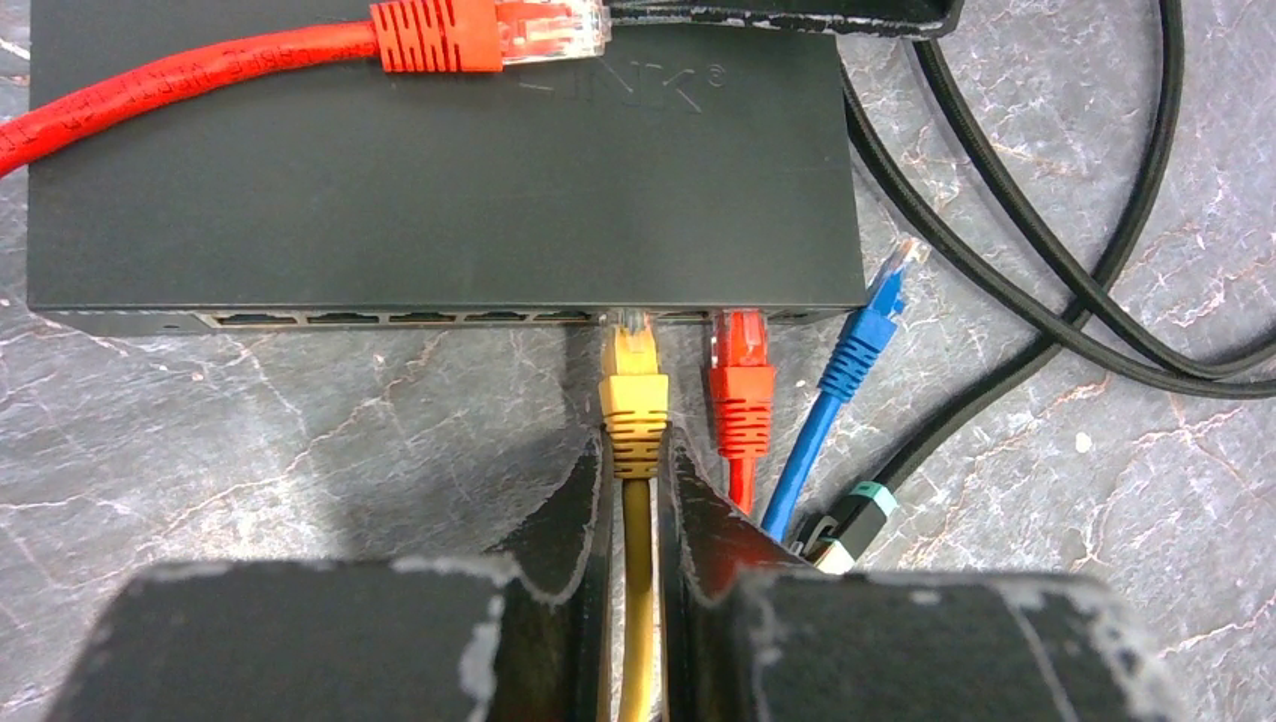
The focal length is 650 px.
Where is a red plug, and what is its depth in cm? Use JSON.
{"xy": [742, 375], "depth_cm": 15.1}
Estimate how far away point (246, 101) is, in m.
0.112
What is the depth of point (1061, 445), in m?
0.212
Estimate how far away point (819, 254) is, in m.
0.147
